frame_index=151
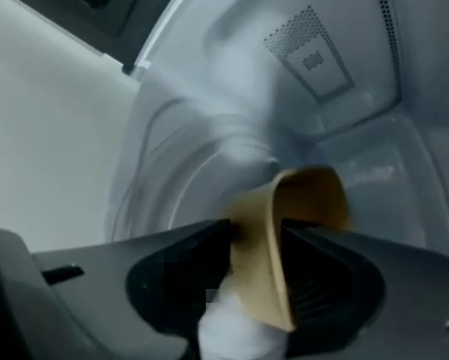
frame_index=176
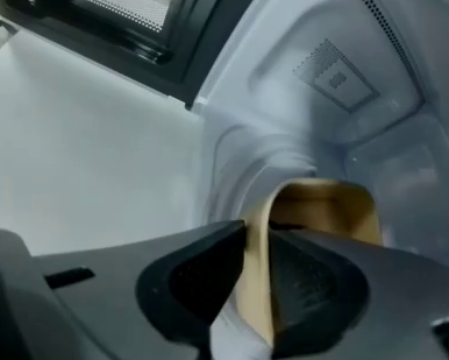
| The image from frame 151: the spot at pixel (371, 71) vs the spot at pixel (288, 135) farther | the spot at pixel (288, 135) |
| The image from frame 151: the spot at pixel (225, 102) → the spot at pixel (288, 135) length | 12.2cm |
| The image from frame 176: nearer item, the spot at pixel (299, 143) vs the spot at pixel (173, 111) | the spot at pixel (173, 111) |
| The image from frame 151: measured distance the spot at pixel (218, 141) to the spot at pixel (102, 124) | 10.2cm |
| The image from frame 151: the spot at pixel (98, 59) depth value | 12.5cm |
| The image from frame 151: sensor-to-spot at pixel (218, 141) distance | 16.1cm |
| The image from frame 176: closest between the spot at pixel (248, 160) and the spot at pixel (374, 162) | the spot at pixel (248, 160) |
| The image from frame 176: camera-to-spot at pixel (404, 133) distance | 18.6cm |
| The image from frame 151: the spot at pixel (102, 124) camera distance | 13.2cm |
